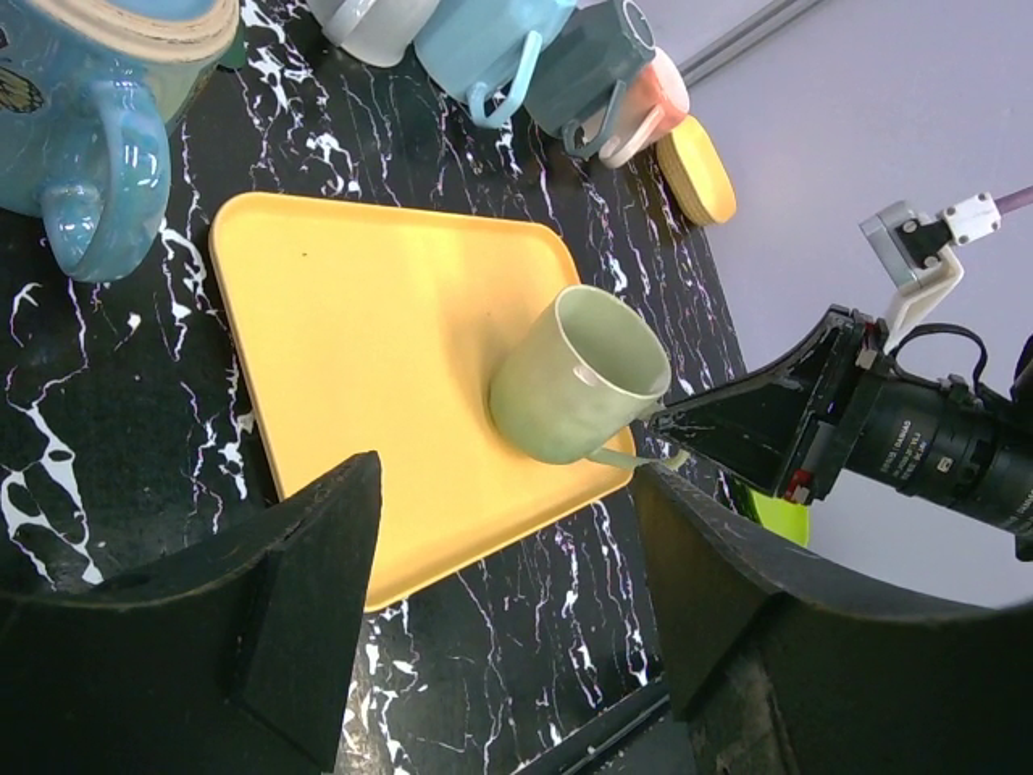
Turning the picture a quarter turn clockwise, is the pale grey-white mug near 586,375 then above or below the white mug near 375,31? below
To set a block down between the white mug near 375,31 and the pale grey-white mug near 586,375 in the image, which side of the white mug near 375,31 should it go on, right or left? right
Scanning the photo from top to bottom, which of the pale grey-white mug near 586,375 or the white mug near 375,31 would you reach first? the white mug
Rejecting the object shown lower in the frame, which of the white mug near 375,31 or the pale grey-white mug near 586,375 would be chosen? the white mug
